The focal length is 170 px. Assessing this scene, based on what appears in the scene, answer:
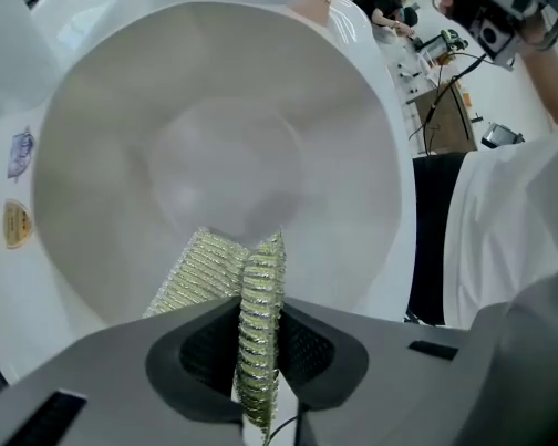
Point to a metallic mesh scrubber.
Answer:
[260,309]

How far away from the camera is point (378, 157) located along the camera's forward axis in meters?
0.194

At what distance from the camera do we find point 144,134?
122 mm

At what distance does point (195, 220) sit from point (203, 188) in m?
0.037

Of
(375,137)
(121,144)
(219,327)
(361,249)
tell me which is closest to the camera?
(219,327)

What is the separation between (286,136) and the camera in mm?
187

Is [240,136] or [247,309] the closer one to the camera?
[247,309]

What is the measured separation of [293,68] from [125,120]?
18.4 cm

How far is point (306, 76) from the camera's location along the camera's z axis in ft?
0.492

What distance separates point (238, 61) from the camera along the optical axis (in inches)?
5.09

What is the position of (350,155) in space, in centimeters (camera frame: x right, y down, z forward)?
(9.0, -8.2, 19.3)

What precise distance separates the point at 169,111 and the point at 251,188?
4.85 inches

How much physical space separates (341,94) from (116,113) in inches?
9.37

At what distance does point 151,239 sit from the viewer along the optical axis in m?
0.148

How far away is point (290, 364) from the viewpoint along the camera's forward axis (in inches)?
3.18

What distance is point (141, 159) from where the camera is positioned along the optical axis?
0.425 feet

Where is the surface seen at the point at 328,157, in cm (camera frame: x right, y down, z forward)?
(6.2, -8.0, 19.6)

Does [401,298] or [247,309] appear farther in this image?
[401,298]
